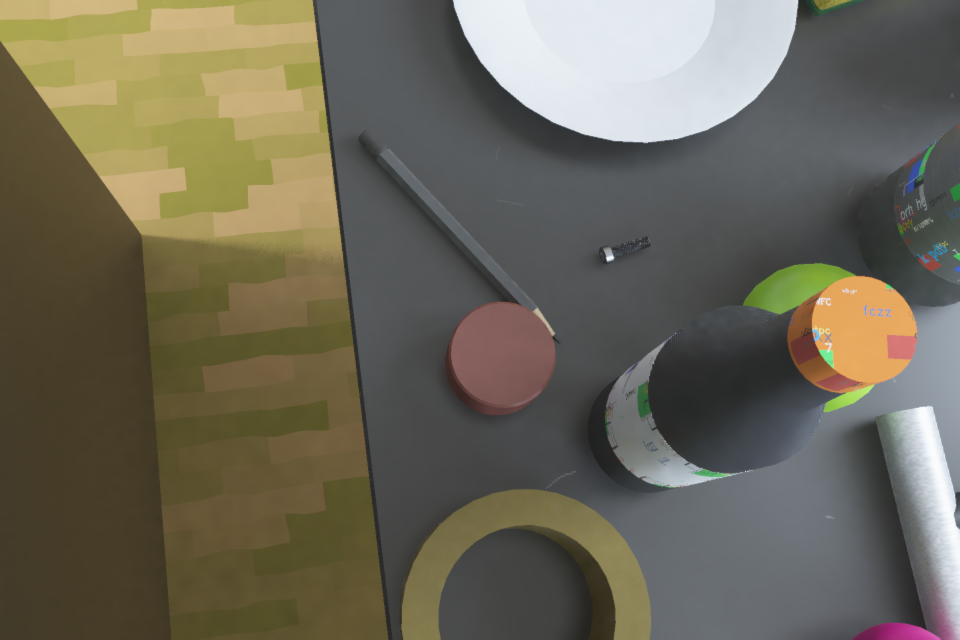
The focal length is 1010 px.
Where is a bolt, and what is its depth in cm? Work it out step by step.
Location: (622, 249)
Endpoints: (600, 257), (649, 240)
Size in the image = sqrt((649 - 600)^2 + (257 - 240)^2) = 52 px
Physical size ≈ 2.8 cm
Depth = focal length * physical size / size in the image = 1010 * 2.8 / 52 = 54.4 cm
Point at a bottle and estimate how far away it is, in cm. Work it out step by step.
Location: (746, 385)
Endpoints: (733, 306), (772, 464)
Size in the image = sqrt((772 - 733)^2 + (464 - 306)^2) = 163 px
Physical size ≈ 5.7 cm
Depth = focal length * physical size / size in the image = 1010 * 5.7 / 163 = 35.3 cm
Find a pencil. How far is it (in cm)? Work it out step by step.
Location: (448, 224)
Endpoints: (362, 132), (559, 342)
Size in the image = sqrt((559 - 362)^2 + (342 - 132)^2) = 288 px
Physical size ≈ 14.6 cm
Depth = focal length * physical size / size in the image = 1010 * 14.6 / 288 = 51.2 cm
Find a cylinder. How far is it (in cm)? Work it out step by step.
Location: (499, 358)
Endpoints: (459, 398), (538, 318)
Size in the image = sqrt((538 - 459)^2 + (398 - 318)^2) = 112 px
Physical size ≈ 5.3 cm
Depth = focal length * physical size / size in the image = 1010 * 5.3 / 112 = 47.8 cm
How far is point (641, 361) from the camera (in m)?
0.42
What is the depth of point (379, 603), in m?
1.22
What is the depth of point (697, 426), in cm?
35.3
